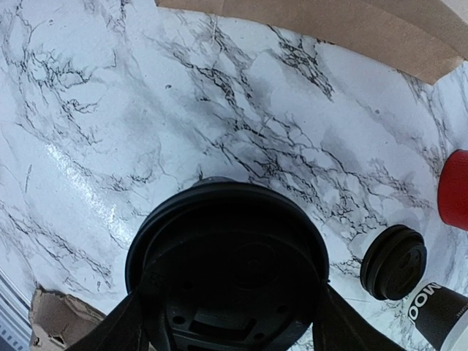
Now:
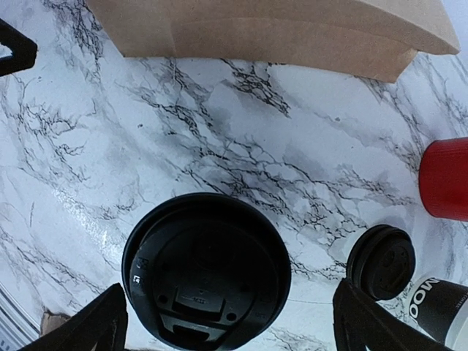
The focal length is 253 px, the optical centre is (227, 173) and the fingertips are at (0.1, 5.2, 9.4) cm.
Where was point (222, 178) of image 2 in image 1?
[256, 157]
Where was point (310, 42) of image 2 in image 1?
[367, 27]
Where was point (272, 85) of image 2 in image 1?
[318, 64]
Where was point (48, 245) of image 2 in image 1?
[45, 215]
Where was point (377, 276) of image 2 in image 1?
[392, 277]
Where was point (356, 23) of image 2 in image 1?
[419, 19]
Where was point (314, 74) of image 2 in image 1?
[361, 60]
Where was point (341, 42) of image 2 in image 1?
[397, 35]
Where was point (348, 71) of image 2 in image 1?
[393, 64]
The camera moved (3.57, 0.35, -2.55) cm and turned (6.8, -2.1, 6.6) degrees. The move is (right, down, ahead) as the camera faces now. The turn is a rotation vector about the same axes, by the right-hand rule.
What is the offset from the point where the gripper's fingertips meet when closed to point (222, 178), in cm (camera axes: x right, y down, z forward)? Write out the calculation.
Same point in image 1: (256, 157)
Lens distortion: small
Without the rotation = (256, 157) rotated by (-6.8, 2.1, -6.6) degrees = (265, 183)
Shift in x = 265 - 222 = 43 px
Pixels from centre = 265 - 227 = 38 px
Depth = (focal length * move right - pixels from centre * move ahead) / shift = (253 * 3.57 - 38 * (-2.55)) / 43 = (903.21 - (-96.9)) / 43 = 1000.11 / 43 = 23.3 cm
Right of the camera = (x - centre x) * depth / focal length = (222 - 227) * 23.3 / 253 = -0.5 cm
Down from the camera = (y - centre y) * depth / focal length = (178 - 173) * 23.3 / 253 = 0.5 cm
Offset = (right, down, depth) - fingertips = (-0.5, 0.5, 23.3) - (0.1, 5.2, 9.4) = (-0.6, -4.7, 13.9) cm
Between the fingers? no
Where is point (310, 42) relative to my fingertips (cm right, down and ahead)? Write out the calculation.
Same point in image 1: (367, 27)
Lens distortion: too large to triangulate
Depth: about 20.4 cm
Right of the camera: about 7.6 cm
Down from the camera: about -12.1 cm
Offset = (right, down, depth) - fingertips = (7.6, -12.1, 20.4) - (0.1, 5.2, 9.4) = (7.5, -17.3, 11.0) cm
Between the fingers? no
